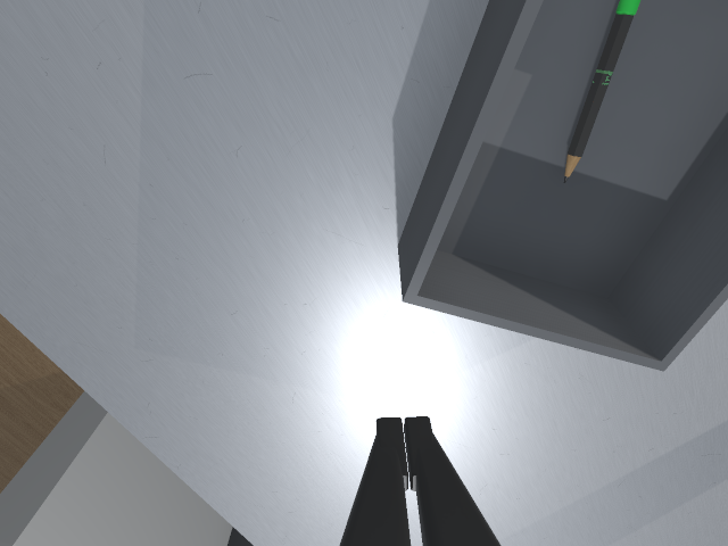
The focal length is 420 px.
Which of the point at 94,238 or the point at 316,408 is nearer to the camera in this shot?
the point at 94,238

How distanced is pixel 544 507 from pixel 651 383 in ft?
0.60

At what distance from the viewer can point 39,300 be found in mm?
328

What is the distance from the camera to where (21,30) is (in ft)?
0.77

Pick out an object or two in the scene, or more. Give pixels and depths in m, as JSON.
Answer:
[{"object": "pencil", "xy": [601, 82], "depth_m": 0.229}, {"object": "bin", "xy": [621, 203], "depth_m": 0.271}]

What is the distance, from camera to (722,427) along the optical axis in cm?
37.2

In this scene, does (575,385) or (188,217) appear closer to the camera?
(188,217)

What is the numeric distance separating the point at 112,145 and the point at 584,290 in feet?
1.09

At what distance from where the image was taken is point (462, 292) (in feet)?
0.82

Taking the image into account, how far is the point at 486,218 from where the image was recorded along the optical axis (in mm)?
280

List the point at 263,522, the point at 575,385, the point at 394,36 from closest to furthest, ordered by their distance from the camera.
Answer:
the point at 394,36, the point at 575,385, the point at 263,522

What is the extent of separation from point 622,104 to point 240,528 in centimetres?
53.2

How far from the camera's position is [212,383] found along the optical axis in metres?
0.37

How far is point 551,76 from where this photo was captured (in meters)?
0.24

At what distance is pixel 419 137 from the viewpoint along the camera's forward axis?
0.846 feet

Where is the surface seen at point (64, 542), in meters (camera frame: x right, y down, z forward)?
(-0.718, 0.645, 1.014)

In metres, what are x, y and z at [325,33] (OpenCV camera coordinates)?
(-0.021, -0.131, 0.232)

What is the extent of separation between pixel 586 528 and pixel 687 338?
12.79 inches
